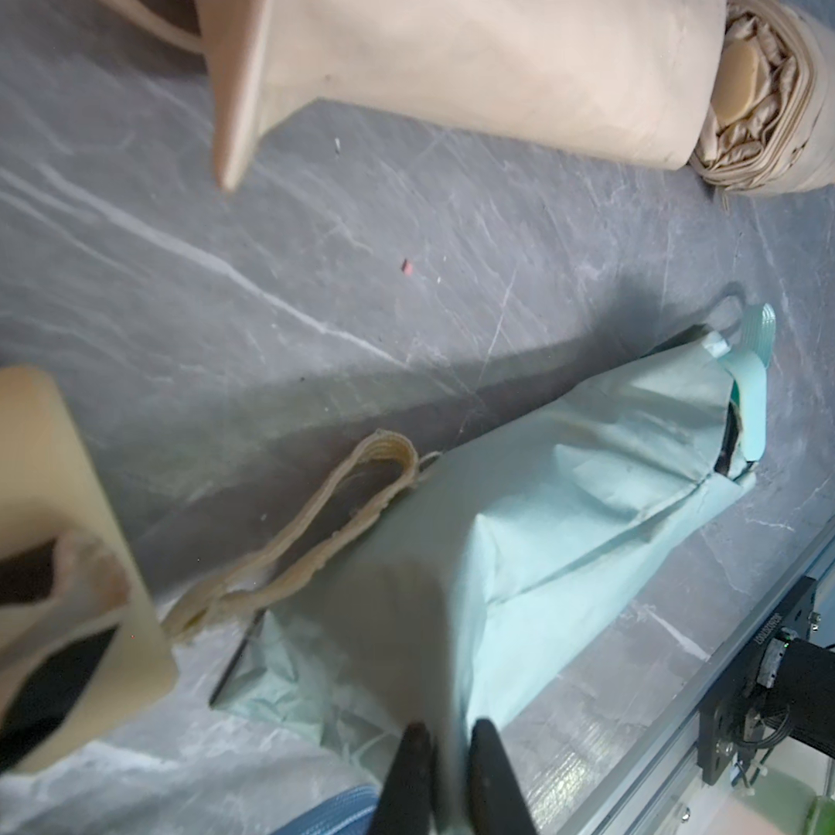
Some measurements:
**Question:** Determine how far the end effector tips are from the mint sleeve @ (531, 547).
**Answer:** about 4.6 cm

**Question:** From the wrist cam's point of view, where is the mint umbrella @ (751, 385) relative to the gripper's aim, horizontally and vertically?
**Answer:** right by 11.7 cm, up by 1.9 cm

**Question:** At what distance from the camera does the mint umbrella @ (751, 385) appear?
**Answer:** about 20.4 cm

